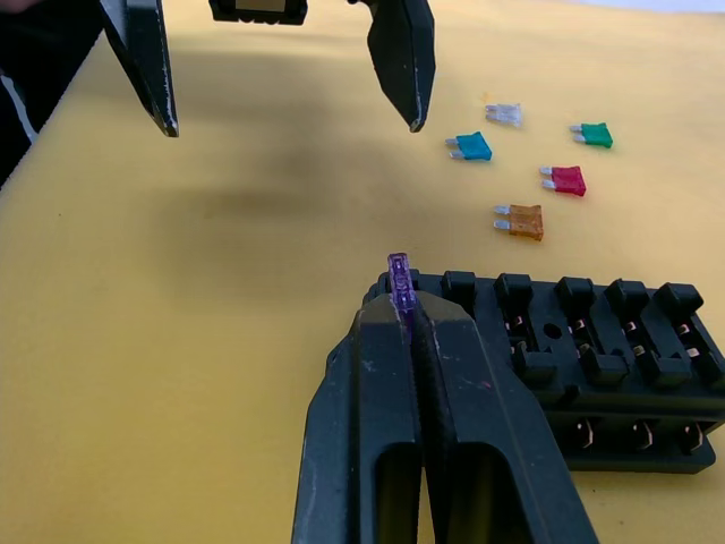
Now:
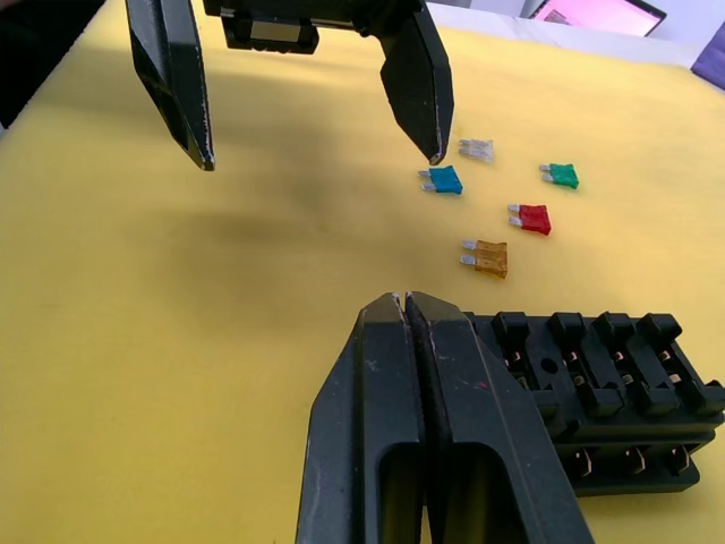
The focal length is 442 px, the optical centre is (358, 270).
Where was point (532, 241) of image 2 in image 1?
[568, 204]
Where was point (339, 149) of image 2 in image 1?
[362, 121]
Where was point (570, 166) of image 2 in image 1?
[603, 124]
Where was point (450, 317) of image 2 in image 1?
on the gripper
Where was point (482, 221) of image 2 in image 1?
[512, 186]
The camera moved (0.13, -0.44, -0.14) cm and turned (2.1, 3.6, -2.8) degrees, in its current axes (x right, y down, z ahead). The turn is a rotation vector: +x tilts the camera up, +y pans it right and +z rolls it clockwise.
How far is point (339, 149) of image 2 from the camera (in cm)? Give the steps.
Same point in image 1: (362, 121)
Lens distortion: small
Corrected for the turn = (362, 121) rotated by (-2.1, -3.6, 2.8) degrees = (341, 138)
Shift in y = 138 - 149 = -11 px
Pixels from centre = 138 - 270 = -132 px
Depth = (focal length * move down - pixels from centre * move ahead) / shift = (442 * (-0.44) - (-132) * (-0.14)) / (-11) = (-194.48 - 18.48) / (-11) = -212.96 / (-11) = 19.4 cm
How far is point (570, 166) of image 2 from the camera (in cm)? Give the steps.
Same point in image 1: (603, 124)
Lens distortion: small
Corrected for the turn = (603, 124) rotated by (-2.1, -3.6, 2.8) degrees = (572, 157)
Shift in y = 157 - 166 = -9 px, too small to triangulate
Estimated depth ~ 22.6 cm
